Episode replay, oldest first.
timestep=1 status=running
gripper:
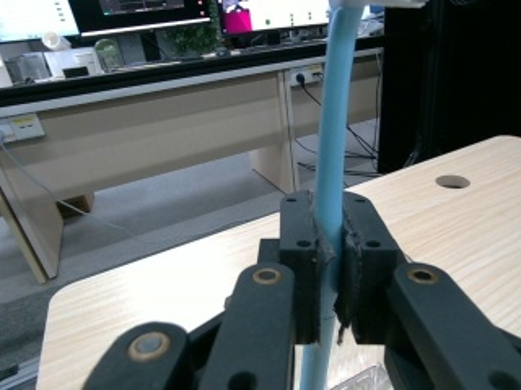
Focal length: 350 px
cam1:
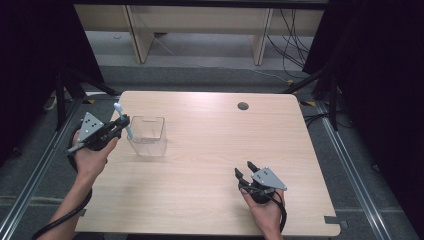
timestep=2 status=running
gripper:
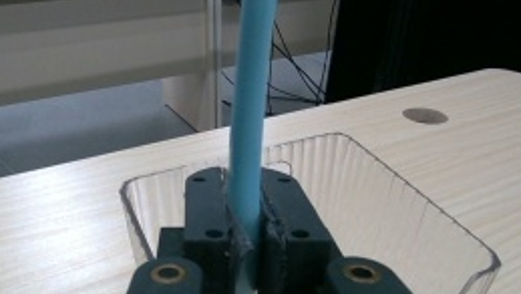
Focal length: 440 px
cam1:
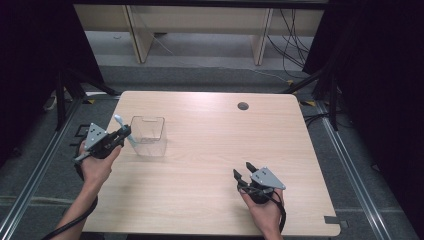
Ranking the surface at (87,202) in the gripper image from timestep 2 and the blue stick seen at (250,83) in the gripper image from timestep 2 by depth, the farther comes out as the surface at (87,202) in the gripper image from timestep 2.
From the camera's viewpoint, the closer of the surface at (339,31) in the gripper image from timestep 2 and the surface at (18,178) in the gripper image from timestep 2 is the surface at (18,178) in the gripper image from timestep 2.
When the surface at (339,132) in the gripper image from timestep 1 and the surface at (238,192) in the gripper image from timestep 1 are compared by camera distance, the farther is the surface at (238,192) in the gripper image from timestep 1.
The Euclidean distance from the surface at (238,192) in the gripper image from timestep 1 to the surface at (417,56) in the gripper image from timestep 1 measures 122.0 cm.
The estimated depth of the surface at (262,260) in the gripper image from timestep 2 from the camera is 8.8 cm.
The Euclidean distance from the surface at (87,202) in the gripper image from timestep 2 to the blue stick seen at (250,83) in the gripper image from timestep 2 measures 31.4 cm.
